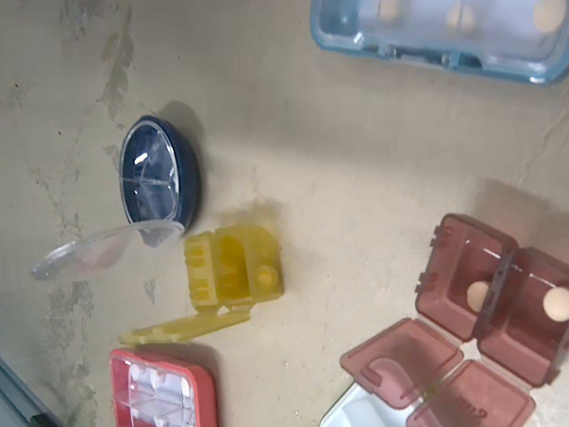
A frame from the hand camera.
Out of the spot at column 19, row 84 and the spot at column 296, row 1, closest to the camera is the spot at column 296, row 1.
Out of the spot at column 20, row 230 and the spot at column 491, row 329, closest to the camera is the spot at column 491, row 329.
Out of the spot at column 301, row 279 and the spot at column 500, row 87, closest to the camera is the spot at column 500, row 87.
The camera sees the spot at column 287, row 383 at a depth of 26 cm.
Taking depth into account, the spot at column 301, row 279 and the spot at column 287, row 383 are 6 cm apart.
In the real scene, the spot at column 296, row 1 and the spot at column 500, row 87 are separated by 12 cm, point to point.
